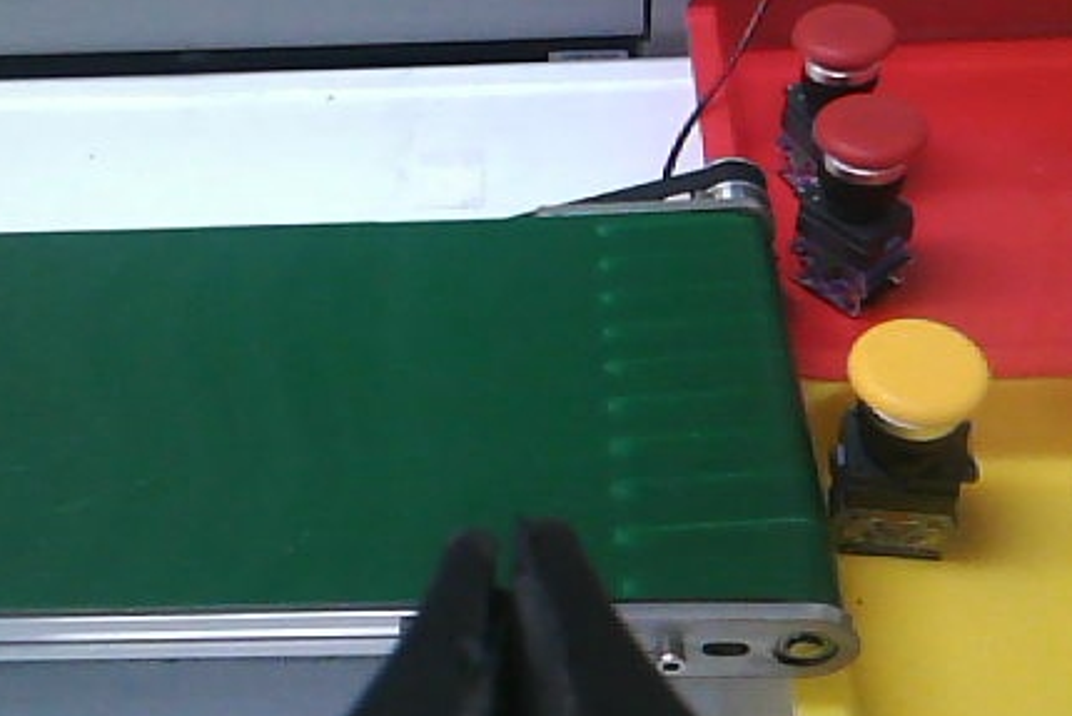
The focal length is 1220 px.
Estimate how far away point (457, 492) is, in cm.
33.3
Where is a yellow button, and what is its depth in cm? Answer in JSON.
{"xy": [916, 372], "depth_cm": 34.0}
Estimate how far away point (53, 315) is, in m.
0.392
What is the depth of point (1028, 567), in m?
0.377
